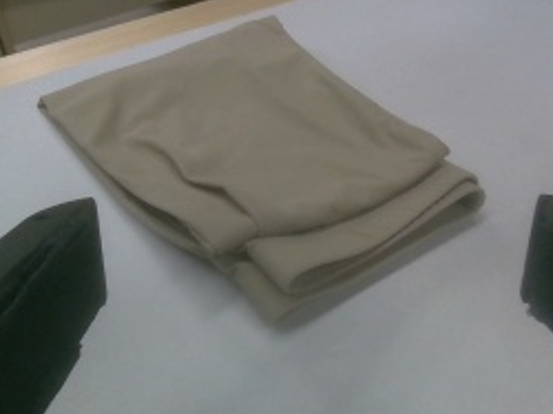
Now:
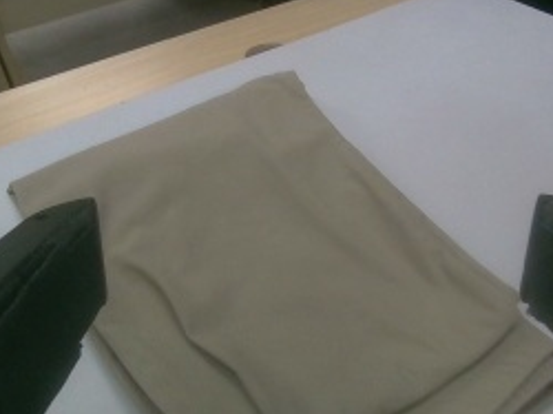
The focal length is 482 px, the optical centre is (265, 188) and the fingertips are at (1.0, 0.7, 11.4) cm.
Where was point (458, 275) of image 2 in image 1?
[400, 135]
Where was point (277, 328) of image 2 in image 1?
[256, 172]
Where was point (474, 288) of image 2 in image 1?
[411, 141]
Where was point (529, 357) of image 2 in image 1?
[450, 180]
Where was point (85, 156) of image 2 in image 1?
[101, 77]
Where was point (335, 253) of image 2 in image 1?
[303, 129]
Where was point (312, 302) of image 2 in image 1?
[284, 157]
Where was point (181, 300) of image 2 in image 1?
[181, 159]
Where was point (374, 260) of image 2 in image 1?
[334, 132]
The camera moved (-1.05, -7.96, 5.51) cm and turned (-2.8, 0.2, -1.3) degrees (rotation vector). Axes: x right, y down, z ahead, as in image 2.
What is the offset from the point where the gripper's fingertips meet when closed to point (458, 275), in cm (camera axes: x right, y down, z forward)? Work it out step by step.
In image 1: (400, 135)
Lens distortion: small
Without the rotation = (400, 135) rotated by (2.8, -0.2, 1.3) degrees = (400, 114)
Disparity in y = 114 - 275 = -161 px
Pixels from centre = 114 - 188 = -74 px
Depth = (focal length * move down - pixels from centre * move ahead) / disparity = (482 * (-7.96) - (-74) * 5.51) / (-161) = (-3836.72 - (-407.74)) / (-161) = -3428.98 / (-161) = 21.3 cm
Right of the camera = (x - centre x) * depth / focal length = (458 - 265) * 21.3 / 482 = 8.5 cm
Down from the camera = (y - centre y) * depth / focal length = (275 - 188) * 21.3 / 482 = 3.8 cm
Offset = (right, down, depth) - fingertips = (8.5, 3.8, 21.3) - (1.0, 0.7, 11.4) = (7.5, 3.1, 9.9) cm
Between the fingers? no
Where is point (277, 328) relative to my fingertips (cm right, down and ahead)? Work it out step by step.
In image 1: (256, 172)
Lens distortion: small
Without the rotation = (256, 172) rotated by (2.8, -0.2, 1.3) degrees = (255, 148)
Disparity in y = 148 - 328 = -180 px
Pixels from centre = 148 - 188 = -40 px
Depth = (focal length * move down - pixels from centre * move ahead) / disparity = (482 * (-7.96) - (-40) * 5.51) / (-180) = (-3836.72 - (-220.4)) / (-180) = -3616.32 / (-180) = 20.1 cm
Right of the camera = (x - centre x) * depth / focal length = (277 - 265) * 20.1 / 482 = 0.5 cm
Down from the camera = (y - centre y) * depth / focal length = (328 - 188) * 20.1 / 482 = 5.8 cm
Offset = (right, down, depth) - fingertips = (0.5, 5.8, 20.1) - (1.0, 0.7, 11.4) = (-0.5, 5.1, 8.7) cm
Between the fingers? no
